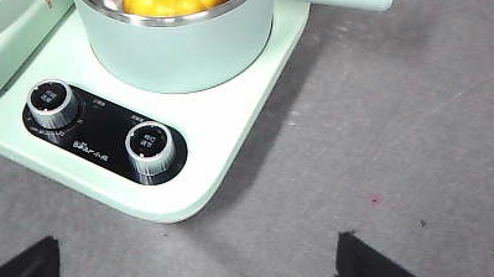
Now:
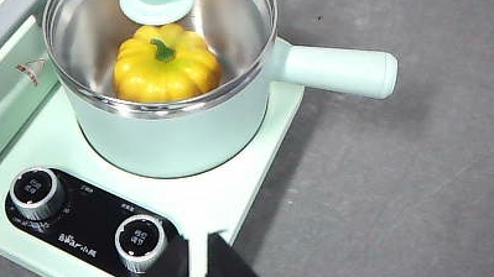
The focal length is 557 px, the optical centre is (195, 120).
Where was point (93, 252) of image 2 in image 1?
[105, 157]
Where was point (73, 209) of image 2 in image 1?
[86, 120]
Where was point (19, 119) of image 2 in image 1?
[34, 39]
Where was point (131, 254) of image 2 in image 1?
[141, 155]
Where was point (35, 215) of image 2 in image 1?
[50, 124]
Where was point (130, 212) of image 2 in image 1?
[140, 121]
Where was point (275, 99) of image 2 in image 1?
[279, 21]
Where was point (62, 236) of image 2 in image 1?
[76, 143]
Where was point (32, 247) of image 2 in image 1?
[48, 153]
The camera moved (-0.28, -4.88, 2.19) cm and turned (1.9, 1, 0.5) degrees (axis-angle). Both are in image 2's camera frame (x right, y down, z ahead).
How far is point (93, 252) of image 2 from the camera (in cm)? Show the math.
Same point in image 1: (105, 157)
Lens distortion: small
Without the rotation = (105, 157) rotated by (-1.9, -1, -0.5) degrees = (95, 177)
Shift in y = 177 − 252 = -75 px
Pixels from centre = 177 − 120 = 57 px
Depth = (focal length × move down − pixels from centre × move ahead) / shift = (557 × (-4.88) − 57 × 2.19) / (-75) = (-2718.16 − 124.83) / (-75) = -2842.99 / (-75) = 37.9 cm
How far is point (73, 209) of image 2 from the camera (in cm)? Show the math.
Same point in image 1: (86, 120)
Lens distortion: small
Without the rotation = (86, 120) rotated by (-1.9, -1, -0.5) degrees = (76, 140)
Shift in y = 140 − 209 = -69 px
Pixels from centre = 140 − 120 = 20 px
Depth = (focal length × move down − pixels from centre × move ahead) / shift = (557 × (-4.88) − 20 × 2.19) / (-69) = (-2718.16 − 43.8) / (-69) = -2761.96 / (-69) = 40.0 cm
